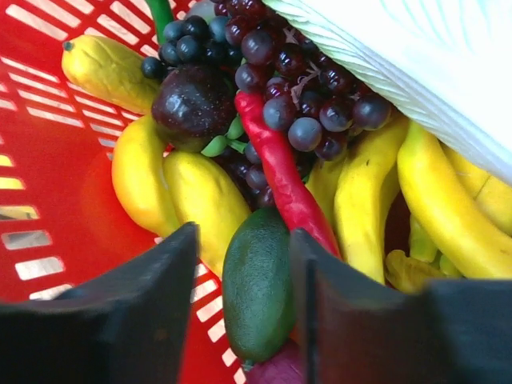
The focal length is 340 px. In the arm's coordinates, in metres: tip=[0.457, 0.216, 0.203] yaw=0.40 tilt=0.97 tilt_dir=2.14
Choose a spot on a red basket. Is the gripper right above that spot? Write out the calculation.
Red basket: at (28, 228)
Going straight down, the gripper lands at: (274, 226)
Error right in the image ≈ -0.116 m
Error up in the image ≈ 0.001 m
Image right, in the arm's axes = (cos(yaw), sin(yaw)) = (cos(0.40), sin(0.40)) = (0.921, 0.389)
Image up, in the arm's axes = (-sin(yaw), cos(yaw)) = (-0.389, 0.921)
Move = error right * image right + error up * image up = -0.116 * (0.921, 0.389) + 0.001 * (-0.389, 0.921) = (-0.107, -0.044) m
Goal = tip + move = (0.457, 0.216) + (-0.107, -0.044) = (0.350, 0.172) m
Length of the move = sqrt((-0.107)^2 + (-0.044)^2) = 0.116 m
Lined up (within 0.02 m)? 0.116 >= 0.02, so no
